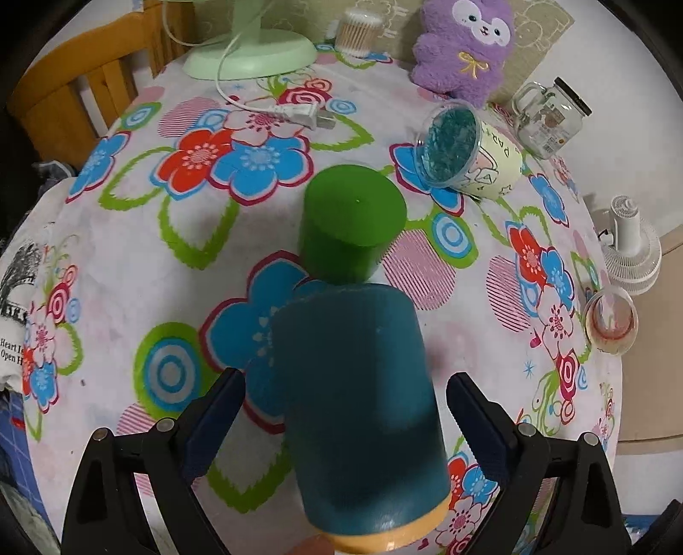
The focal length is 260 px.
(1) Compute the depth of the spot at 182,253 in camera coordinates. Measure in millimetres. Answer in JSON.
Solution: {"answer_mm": 132}
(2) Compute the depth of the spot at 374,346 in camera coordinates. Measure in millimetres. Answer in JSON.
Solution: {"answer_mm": 91}
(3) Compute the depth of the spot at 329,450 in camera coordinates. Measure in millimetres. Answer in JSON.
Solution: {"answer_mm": 81}
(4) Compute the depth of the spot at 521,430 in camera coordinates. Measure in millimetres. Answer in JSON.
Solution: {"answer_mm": 65}
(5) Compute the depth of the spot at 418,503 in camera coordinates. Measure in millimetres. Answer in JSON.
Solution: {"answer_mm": 73}
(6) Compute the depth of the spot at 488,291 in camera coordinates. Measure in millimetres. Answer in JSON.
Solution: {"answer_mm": 174}
